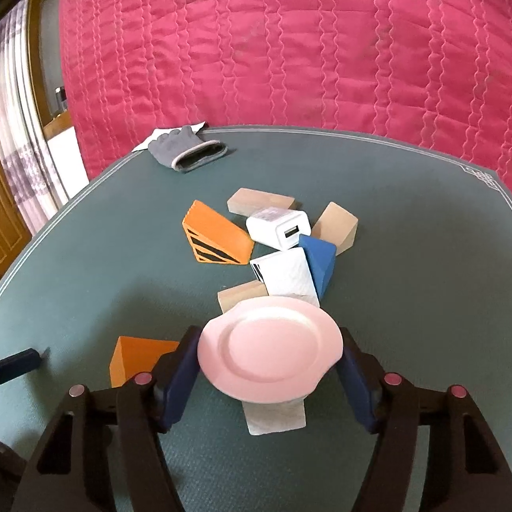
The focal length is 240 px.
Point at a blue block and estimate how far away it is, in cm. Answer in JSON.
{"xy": [320, 251], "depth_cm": 14.9}
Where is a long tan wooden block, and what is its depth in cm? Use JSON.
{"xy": [337, 225], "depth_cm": 18.0}
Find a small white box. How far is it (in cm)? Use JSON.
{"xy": [278, 228], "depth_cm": 16.4}
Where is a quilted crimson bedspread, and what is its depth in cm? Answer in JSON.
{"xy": [335, 64], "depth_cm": 31.3}
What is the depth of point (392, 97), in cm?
32.0
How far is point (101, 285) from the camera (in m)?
0.182
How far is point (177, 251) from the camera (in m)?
0.203
